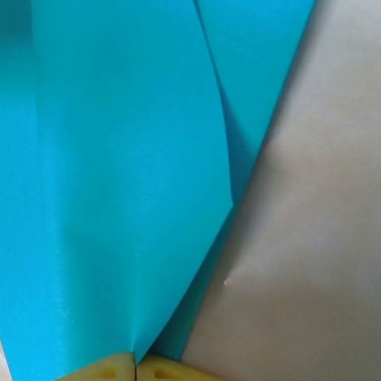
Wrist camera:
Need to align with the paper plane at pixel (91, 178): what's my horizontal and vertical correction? 0.4 in to the left, 1.7 in up
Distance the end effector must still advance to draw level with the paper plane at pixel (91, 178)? ~0.5 in
